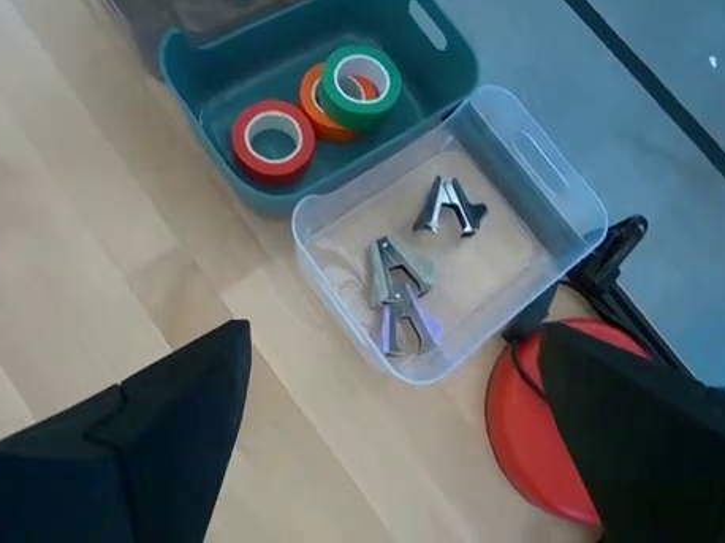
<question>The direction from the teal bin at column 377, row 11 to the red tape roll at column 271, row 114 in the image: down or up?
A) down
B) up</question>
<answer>A</answer>
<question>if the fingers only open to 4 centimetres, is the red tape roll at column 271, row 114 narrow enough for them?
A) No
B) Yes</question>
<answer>A</answer>
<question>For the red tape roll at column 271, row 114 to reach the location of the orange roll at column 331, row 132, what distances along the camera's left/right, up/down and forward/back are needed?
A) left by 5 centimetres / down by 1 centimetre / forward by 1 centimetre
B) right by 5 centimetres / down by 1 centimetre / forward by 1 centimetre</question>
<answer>B</answer>
